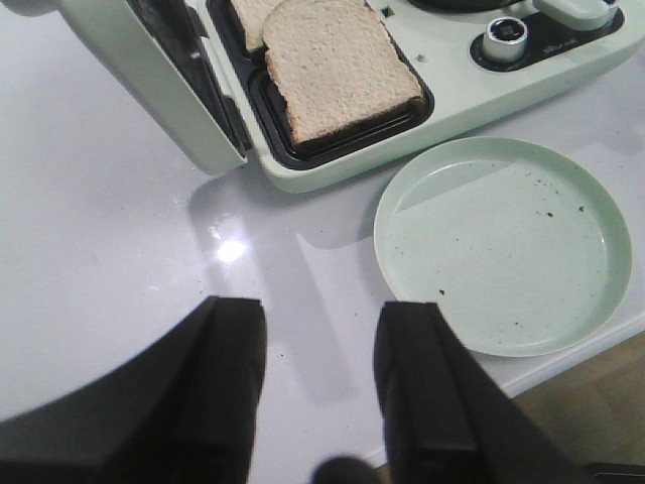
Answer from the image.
How much distance separates the camera from the surface at (269, 169) in cm? Round it. Number only.
38

How much distance separates the camera from the surface at (450, 462) in cm? Round it. Number only.
7

How much distance separates the camera from the surface at (168, 209) in cm? Round it. Number only.
44

How much distance separates the camera from the surface at (176, 429) in cm? Round it. Number only.
7

How much distance separates the camera from the surface at (113, 356) in cm? Round it. Number only.
38

How much distance separates the camera from the surface at (397, 225) in cm? Round it. Number only.
40

Measure the surface at (450, 462) to the surface at (176, 429), straight line. (Unit: cm) Round it. Number only.
4

Distance of the surface at (66, 334) from the lens in cm? Round it. Number only.
39

